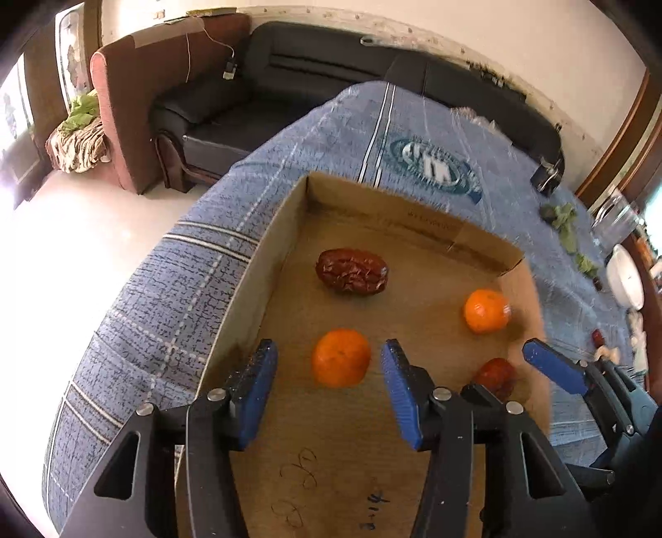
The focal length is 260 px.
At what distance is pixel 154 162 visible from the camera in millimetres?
1038

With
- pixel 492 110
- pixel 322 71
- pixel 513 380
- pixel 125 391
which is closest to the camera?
pixel 125 391

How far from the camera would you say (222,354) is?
105 mm

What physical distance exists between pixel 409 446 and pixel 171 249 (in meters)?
0.202

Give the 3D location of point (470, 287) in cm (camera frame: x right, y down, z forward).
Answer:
(11.6, 0.7, 18.8)

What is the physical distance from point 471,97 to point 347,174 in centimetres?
115.3

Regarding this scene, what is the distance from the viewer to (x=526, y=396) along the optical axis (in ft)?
0.431

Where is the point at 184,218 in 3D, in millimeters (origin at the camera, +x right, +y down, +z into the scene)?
(-115, -48, 175)

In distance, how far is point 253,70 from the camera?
0.981m

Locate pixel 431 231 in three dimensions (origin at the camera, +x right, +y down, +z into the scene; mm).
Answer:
(81, -38, 189)

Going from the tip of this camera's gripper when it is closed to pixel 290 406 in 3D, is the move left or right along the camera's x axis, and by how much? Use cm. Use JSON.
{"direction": "left", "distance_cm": 2.1}

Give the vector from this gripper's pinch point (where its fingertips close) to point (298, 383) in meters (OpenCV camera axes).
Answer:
(-0.017, 0.022, 0.000)

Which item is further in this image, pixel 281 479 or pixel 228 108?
pixel 228 108

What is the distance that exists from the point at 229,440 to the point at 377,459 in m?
0.093

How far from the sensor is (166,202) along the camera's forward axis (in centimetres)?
112.0

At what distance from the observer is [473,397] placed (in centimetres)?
10.2

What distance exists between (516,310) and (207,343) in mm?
235

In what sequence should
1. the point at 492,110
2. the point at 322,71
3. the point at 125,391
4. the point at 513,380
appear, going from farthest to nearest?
the point at 322,71
the point at 492,110
the point at 513,380
the point at 125,391

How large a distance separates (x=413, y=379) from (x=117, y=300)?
0.610ft

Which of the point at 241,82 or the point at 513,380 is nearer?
the point at 513,380

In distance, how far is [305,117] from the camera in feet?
0.951

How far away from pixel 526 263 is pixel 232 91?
1.377 meters

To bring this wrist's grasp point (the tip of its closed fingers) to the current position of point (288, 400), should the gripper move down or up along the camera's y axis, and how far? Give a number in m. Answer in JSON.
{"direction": "down", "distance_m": 0.031}

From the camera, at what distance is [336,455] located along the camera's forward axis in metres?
0.112

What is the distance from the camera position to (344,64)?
2.971ft

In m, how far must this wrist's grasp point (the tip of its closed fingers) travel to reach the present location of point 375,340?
0.035

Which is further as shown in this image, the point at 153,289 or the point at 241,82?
the point at 241,82
